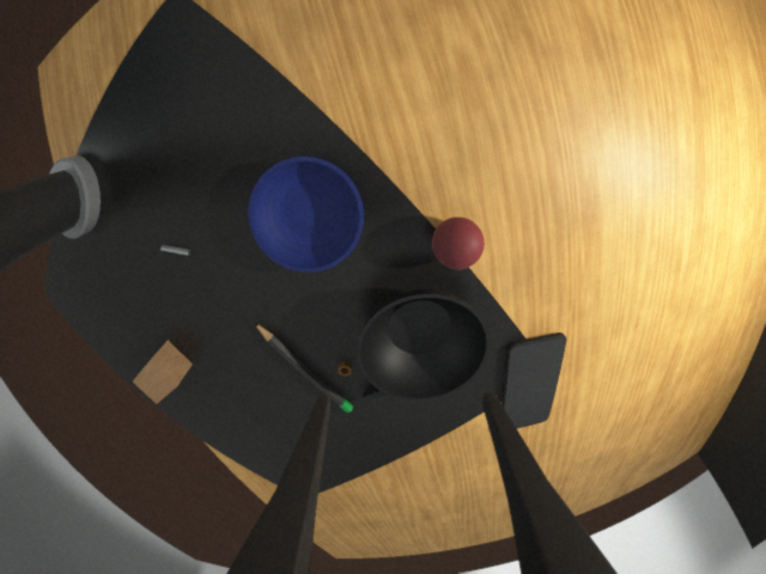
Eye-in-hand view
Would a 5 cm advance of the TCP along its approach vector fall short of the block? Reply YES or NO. YES
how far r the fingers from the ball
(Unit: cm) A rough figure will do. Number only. 12
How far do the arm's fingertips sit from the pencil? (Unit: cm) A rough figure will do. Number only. 20
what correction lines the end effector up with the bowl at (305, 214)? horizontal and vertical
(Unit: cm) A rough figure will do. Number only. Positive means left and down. (7, -4)
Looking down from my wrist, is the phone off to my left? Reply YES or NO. NO
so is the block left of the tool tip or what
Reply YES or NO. YES
